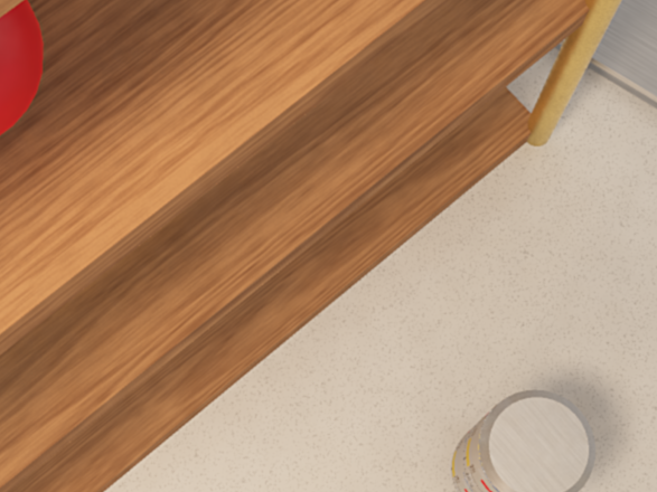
The camera sees the can located at (524, 455) at a depth of 54.7 centimetres.
The camera is separated from pixel (294, 177) by 53.4 centimetres.
In camera coordinates, pixel (378, 196) has a depth of 70.1 centimetres.
From the lens, pixel (599, 62) is about 72.8 centimetres away.
When pixel (452, 11) and pixel (371, 238) are compared by camera distance, the farther is pixel (371, 238).
Pixel (656, 414) appears at a camera distance of 68.6 centimetres.
The camera is separated from pixel (6, 356) by 51.3 centimetres.
